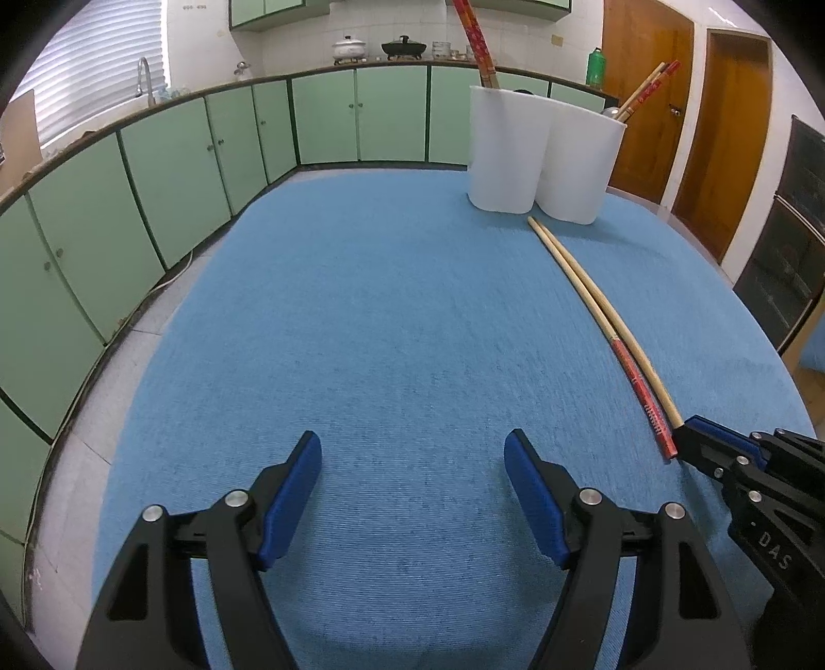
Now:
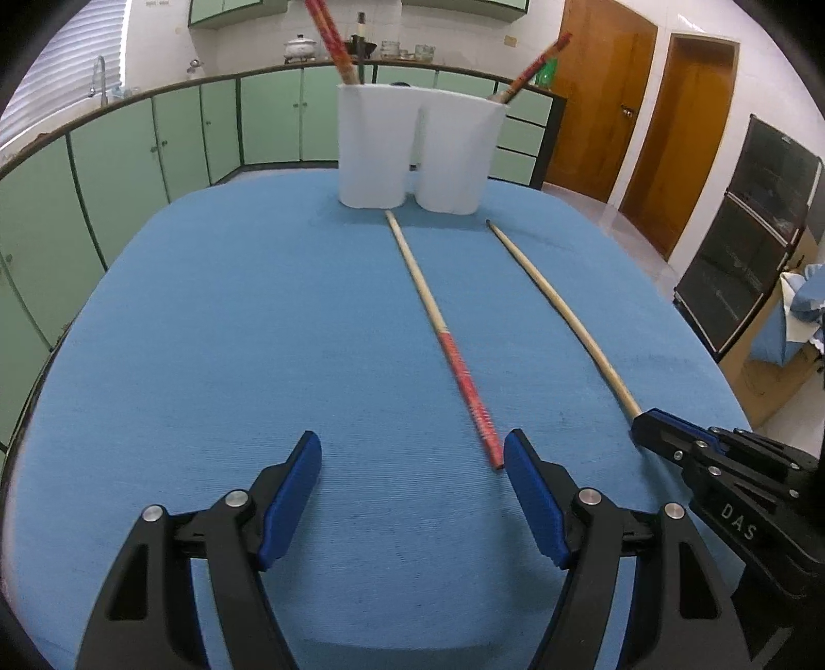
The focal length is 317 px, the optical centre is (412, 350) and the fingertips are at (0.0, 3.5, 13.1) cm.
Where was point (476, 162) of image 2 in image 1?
[599, 174]
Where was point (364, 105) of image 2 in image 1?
[506, 112]
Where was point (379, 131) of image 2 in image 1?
[518, 139]
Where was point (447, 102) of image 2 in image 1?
[575, 115]
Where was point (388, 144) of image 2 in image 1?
[524, 152]
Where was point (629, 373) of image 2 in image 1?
[719, 379]
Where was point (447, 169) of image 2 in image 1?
[573, 179]
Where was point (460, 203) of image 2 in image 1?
[582, 213]
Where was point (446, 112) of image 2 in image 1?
[574, 124]
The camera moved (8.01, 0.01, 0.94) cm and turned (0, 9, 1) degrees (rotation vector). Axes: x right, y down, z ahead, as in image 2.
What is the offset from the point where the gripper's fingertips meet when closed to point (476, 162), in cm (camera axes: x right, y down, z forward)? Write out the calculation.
Same point in image 1: (599, 174)
Lens distortion: too large to triangulate
Depth by eye ~ 25.1 cm
Right of the camera ~ 5.9 cm
Down from the camera ~ -17.4 cm
From the fingertips = (right, down, depth) - fingertips = (5.9, -17.4, 25.1) - (0.0, 3.5, 13.1) = (5.9, -20.9, 12.0) cm
Between the fingers? no
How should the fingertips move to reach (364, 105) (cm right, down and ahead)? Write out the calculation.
Same point in image 1: (506, 112)
Lens distortion: too large to triangulate
Depth by eye ~ 19.6 cm
Right of the camera ~ -3.8 cm
Down from the camera ~ -19.7 cm
From the fingertips = (right, down, depth) - fingertips = (-3.8, -19.7, 19.6) - (0.0, 3.5, 13.1) = (-3.8, -23.2, 6.5) cm
Between the fingers? no
